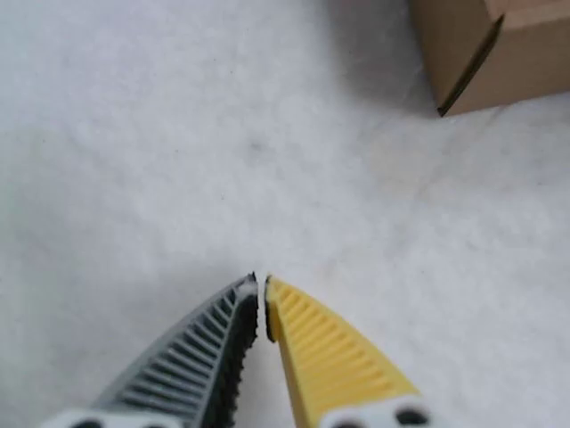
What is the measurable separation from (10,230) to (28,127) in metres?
0.05

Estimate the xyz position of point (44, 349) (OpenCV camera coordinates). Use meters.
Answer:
(-0.100, 0.056, 0.167)

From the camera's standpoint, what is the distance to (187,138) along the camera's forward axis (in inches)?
7.01

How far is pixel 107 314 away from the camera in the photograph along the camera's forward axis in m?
0.17

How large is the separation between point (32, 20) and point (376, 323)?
0.21 m

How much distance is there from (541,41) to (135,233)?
0.16 meters

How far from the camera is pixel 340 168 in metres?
0.17

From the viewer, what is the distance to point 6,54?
0.633 feet

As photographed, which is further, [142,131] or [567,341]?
[142,131]

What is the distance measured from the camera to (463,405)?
148mm

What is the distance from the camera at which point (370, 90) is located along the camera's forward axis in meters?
0.17

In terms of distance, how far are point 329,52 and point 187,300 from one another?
0.12 m

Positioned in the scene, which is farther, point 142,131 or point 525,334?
point 142,131

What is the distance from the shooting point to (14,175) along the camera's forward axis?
0.18 meters

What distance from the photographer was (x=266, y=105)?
0.18 meters

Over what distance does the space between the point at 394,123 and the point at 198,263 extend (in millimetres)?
102

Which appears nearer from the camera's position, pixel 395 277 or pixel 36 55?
pixel 395 277

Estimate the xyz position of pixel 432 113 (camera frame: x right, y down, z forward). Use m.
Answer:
(0.061, -0.042, 0.169)

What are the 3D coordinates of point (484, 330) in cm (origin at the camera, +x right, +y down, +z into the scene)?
(7.5, 4.4, 15.2)

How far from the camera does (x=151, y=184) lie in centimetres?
17.6
